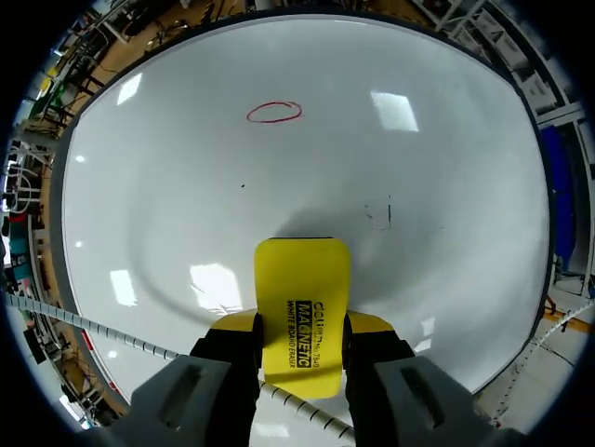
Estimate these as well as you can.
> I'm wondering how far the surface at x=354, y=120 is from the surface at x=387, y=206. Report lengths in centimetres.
7.0 cm
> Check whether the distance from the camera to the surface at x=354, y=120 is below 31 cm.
yes
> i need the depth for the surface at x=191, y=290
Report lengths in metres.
0.132 m
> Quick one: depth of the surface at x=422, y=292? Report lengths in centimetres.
13.5 cm
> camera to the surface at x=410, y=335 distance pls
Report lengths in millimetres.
136 mm
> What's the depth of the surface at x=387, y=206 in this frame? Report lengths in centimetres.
13.3 cm
